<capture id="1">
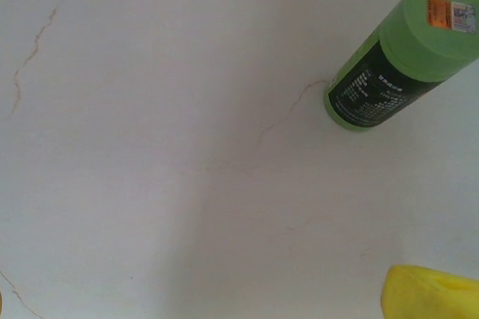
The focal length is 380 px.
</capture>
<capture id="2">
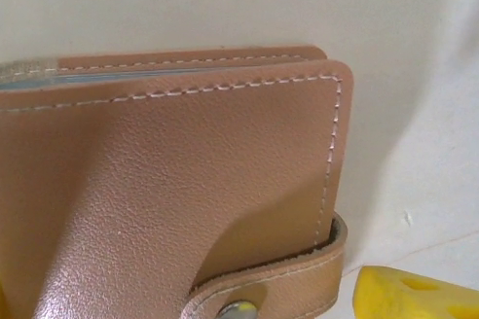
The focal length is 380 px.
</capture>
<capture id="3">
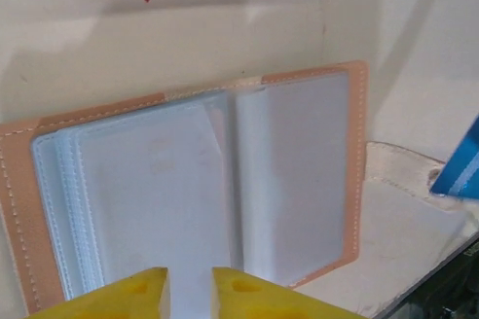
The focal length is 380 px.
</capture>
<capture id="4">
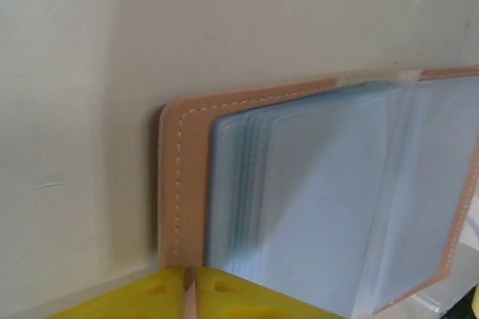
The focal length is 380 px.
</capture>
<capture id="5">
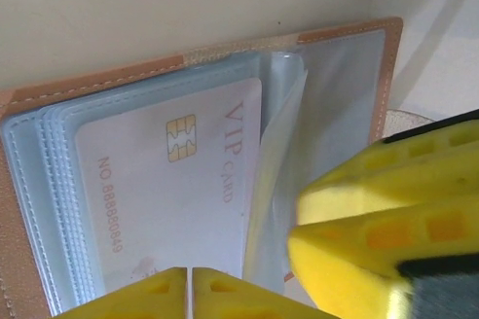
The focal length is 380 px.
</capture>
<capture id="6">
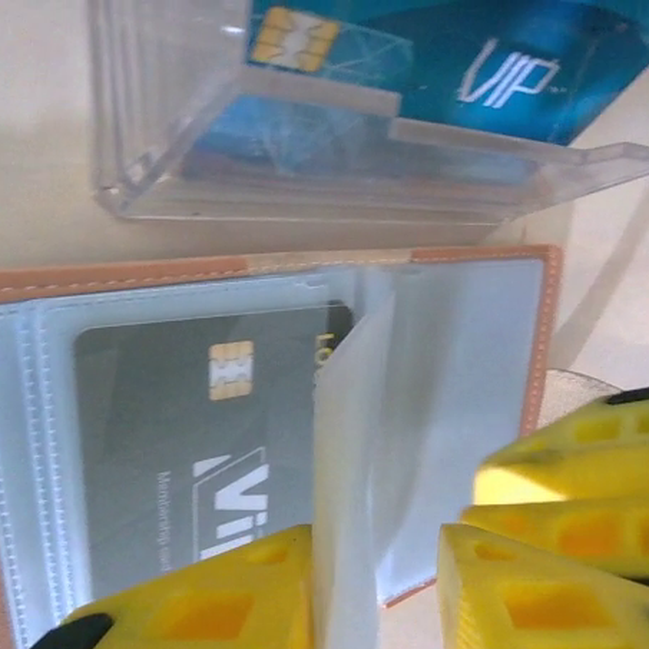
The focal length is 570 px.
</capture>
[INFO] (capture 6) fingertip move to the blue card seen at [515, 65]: Right 2 cm / up 7 cm / forward 4 cm
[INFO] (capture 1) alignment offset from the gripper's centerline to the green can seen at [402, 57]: Right 11 cm / up 3 cm
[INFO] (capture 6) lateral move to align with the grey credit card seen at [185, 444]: Left 4 cm
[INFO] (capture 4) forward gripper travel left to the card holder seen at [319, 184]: 2 cm
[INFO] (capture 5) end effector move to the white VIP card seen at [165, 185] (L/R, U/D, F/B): Left 1 cm / up 2 cm / forward 1 cm
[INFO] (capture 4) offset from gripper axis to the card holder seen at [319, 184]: Right 3 cm / up 2 cm
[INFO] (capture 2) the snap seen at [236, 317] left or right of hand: Right
